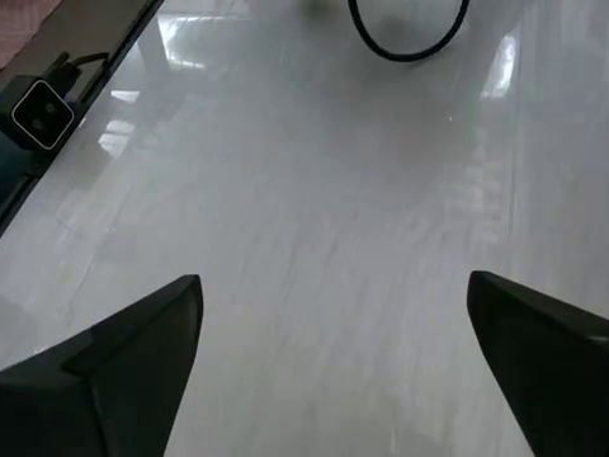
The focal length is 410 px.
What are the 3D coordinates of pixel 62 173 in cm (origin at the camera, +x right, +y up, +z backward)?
(-20.7, 4.7, -34.5)

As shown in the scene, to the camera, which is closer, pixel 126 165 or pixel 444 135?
pixel 444 135

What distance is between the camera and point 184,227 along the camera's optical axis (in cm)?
30.6

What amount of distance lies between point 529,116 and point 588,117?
41mm

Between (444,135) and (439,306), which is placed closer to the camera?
(439,306)

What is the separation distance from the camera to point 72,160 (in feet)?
1.151

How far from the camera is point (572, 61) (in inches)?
13.21

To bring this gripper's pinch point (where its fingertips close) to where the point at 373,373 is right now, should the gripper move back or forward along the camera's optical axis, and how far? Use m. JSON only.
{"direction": "forward", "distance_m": 0.133}

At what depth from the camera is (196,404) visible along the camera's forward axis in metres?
0.246

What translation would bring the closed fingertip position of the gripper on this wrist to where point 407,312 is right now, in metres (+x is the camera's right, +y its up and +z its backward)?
(0.056, -0.034, -0.147)

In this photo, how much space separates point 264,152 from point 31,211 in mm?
198

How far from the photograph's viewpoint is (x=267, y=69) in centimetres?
37.5

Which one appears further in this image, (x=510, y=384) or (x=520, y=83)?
(x=520, y=83)

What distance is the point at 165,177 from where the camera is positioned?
331 mm

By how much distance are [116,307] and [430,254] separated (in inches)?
8.57

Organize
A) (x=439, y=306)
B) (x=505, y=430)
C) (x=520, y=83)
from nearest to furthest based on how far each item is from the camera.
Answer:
(x=505, y=430), (x=439, y=306), (x=520, y=83)

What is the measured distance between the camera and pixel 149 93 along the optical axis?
0.379 metres

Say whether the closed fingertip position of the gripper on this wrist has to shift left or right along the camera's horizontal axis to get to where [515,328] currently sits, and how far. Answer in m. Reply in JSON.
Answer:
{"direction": "right", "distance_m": 0.037}

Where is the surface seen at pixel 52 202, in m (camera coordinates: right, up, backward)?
(-0.208, 0.021, -0.332)

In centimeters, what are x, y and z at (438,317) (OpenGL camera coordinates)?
(8.2, -5.5, -25.3)

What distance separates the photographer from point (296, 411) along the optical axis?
238 mm

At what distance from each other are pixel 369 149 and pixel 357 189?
0.038 m

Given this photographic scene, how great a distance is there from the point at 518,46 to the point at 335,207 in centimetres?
21.9

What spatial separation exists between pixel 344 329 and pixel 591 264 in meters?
0.159

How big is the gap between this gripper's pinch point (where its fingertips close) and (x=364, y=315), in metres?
0.157

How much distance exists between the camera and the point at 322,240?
28.7cm

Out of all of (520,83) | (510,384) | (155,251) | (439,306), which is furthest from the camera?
(520,83)
